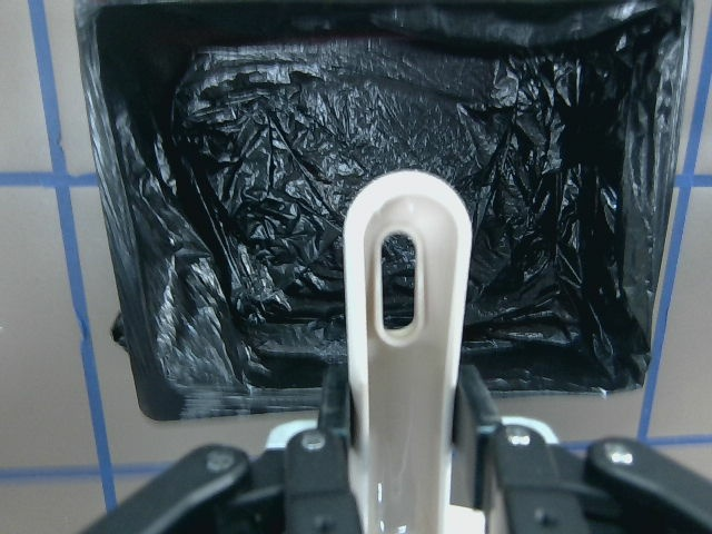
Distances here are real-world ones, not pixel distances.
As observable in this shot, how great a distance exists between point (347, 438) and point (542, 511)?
51 mm

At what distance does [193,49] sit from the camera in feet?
1.08

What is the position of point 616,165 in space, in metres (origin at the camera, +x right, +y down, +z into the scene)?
(0.167, -0.067, 0.344)

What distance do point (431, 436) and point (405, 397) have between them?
0.54 inches

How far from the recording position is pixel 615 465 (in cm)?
9.9

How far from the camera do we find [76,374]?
0.41 metres

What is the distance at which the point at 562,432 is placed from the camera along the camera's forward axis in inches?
18.49

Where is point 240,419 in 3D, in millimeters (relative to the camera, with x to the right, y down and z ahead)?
(-104, 129, 435)

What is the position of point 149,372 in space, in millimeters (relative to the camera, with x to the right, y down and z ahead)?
(-143, 71, 346)

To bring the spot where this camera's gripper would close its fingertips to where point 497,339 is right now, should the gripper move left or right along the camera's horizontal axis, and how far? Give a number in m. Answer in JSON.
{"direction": "right", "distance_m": 0.088}

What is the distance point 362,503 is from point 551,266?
0.934 ft

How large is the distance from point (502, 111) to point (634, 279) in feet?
0.48

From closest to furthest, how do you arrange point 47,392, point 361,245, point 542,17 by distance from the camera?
point 361,245 → point 542,17 → point 47,392

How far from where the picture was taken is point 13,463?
1.417 feet

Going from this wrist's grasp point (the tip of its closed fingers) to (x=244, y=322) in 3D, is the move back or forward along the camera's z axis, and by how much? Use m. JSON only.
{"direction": "forward", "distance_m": 0.211}

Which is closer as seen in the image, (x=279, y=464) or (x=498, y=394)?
(x=279, y=464)

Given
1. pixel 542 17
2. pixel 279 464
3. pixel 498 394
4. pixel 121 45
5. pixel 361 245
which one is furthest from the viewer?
pixel 498 394

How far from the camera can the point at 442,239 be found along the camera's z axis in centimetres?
13.8

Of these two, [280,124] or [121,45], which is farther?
[280,124]

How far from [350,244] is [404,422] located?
0.203ft

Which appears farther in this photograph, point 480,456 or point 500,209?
point 500,209

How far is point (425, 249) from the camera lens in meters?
0.14

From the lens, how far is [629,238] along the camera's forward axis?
0.34 meters

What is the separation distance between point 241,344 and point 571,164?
267 mm

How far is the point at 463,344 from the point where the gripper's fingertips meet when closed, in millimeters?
241

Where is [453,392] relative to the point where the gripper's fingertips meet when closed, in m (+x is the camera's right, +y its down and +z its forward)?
(0.013, -0.003, -0.013)

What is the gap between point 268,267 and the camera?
37.7 cm
